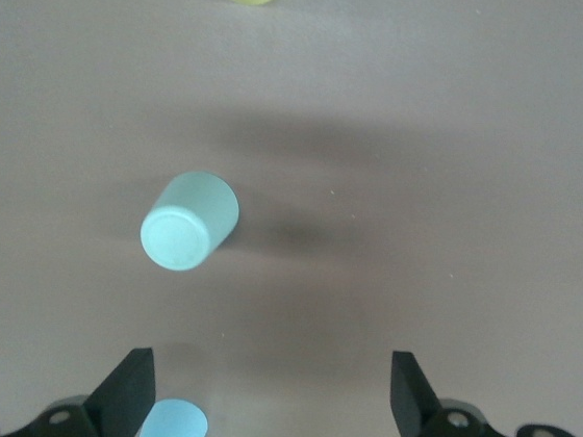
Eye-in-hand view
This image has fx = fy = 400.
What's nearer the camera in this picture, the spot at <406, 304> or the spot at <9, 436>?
the spot at <9, 436>

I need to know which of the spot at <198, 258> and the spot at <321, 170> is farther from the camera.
the spot at <321, 170>

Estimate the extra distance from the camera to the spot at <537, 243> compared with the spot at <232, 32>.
0.055 metres

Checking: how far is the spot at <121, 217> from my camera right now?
0.409 metres

